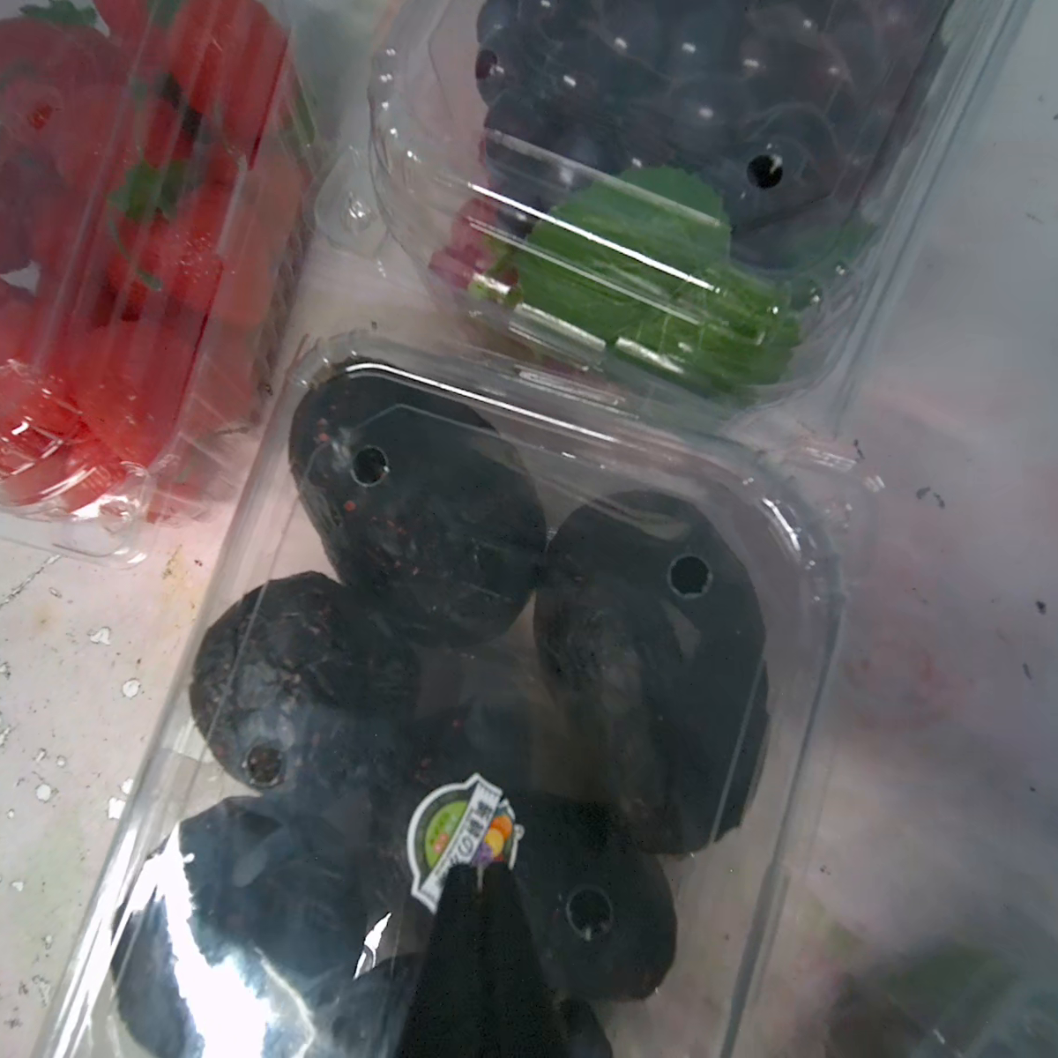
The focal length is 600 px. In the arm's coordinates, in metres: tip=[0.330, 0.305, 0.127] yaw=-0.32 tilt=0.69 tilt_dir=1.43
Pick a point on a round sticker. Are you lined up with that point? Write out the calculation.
Round sticker: pixel (463, 829)
Spot straight below the gripper: (489, 840)
Gap right in the picture ≈ -0.006 m
Gap up in the picture ≈ 0.001 m
Picture right, in the arm's axes = (cos(yaw), sin(yaw)) = (cos(-0.32), sin(-0.32)) = (0.949, -0.315)
Picture up, in the arm's axes = (-sin(yaw), cos(yaw)) = (0.315, 0.949)
Move = gap right * picture right + gap up * picture up = -0.006 * (0.949, -0.315) + 0.001 * (0.315, 0.949) = (-0.005, 0.003) m
Target = tip + move = (0.330, 0.305) + (-0.005, 0.003) = (0.325, 0.308) m
Distance to move = sqrt((-0.005)^2 + 0.003^2) = 0.006 m
Lined up (within 0.02 m)? 0.006 < 0.02, so yes
